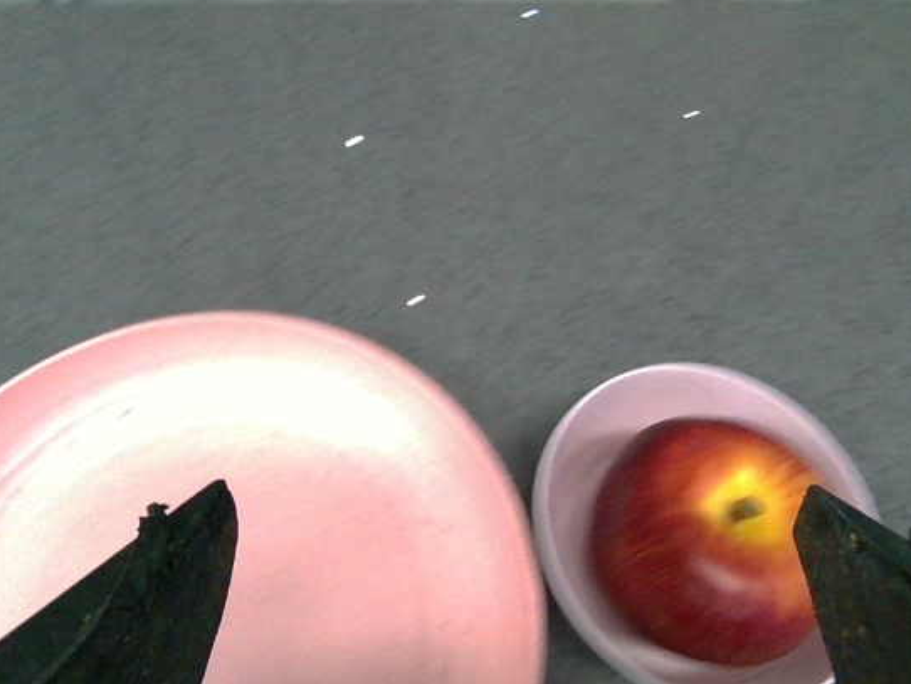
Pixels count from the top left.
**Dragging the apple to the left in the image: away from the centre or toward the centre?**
Toward the centre

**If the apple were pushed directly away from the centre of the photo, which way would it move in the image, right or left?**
Right

